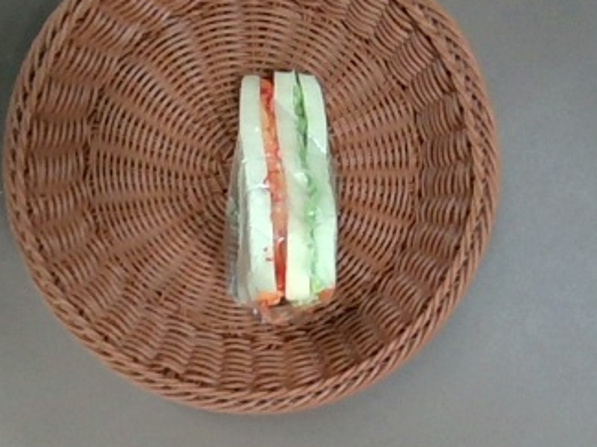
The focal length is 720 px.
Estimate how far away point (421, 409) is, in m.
0.513
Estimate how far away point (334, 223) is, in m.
0.381
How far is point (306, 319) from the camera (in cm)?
48.5
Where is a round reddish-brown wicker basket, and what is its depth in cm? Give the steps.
Location: (126, 92)
Opposite edges: (6, 165), (496, 165)
Size in pixels = 496 - 6 = 490 px
Physical size ≈ 29.0 cm
Depth = focal length × physical size / size in pixels = 720 × 29.0 / 490 = 42.6 cm
